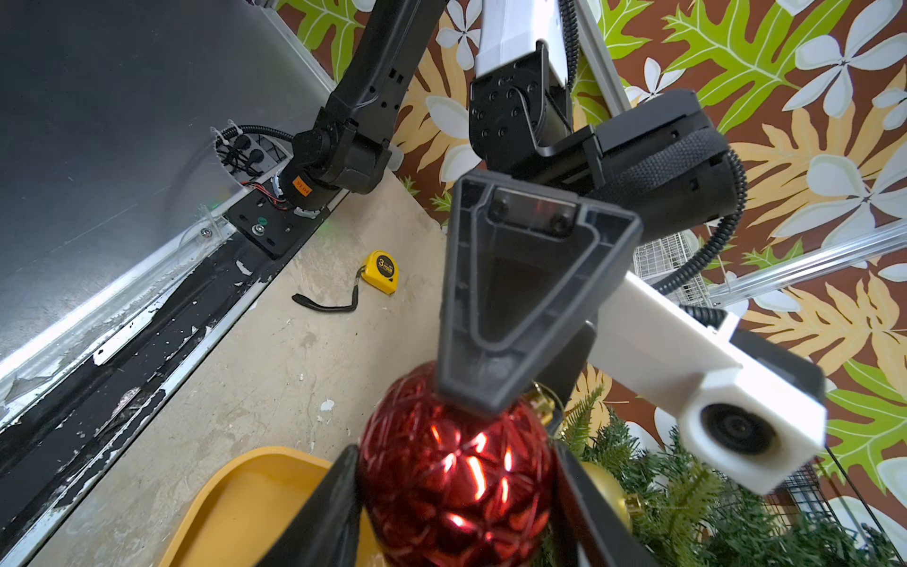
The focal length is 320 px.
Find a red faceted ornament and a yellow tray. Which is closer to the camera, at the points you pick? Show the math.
Red faceted ornament: at (455, 475), depth: about 6.9 cm
Yellow tray: at (243, 509), depth: about 27.0 cm
Compare the depths: 6.9 < 27.0
Answer: red faceted ornament
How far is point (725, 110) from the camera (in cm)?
54.3
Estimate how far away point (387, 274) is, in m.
0.492
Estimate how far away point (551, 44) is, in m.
0.207
